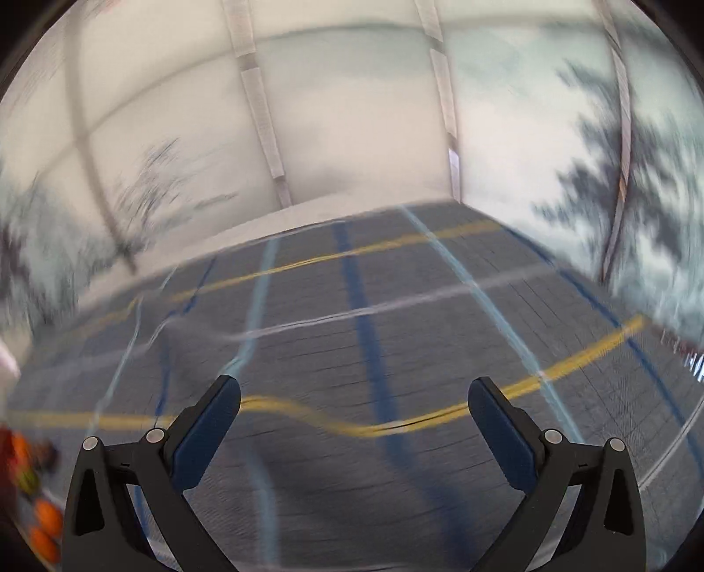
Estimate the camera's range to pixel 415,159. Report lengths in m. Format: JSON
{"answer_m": 0.652}
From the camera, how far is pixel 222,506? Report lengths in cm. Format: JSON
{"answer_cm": 10.3}
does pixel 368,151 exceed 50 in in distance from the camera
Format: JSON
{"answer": false}
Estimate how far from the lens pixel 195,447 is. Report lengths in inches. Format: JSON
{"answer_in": 2.5}
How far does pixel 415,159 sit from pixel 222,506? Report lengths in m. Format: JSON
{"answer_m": 0.773}
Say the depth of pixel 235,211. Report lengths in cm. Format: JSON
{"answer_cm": 60.8}
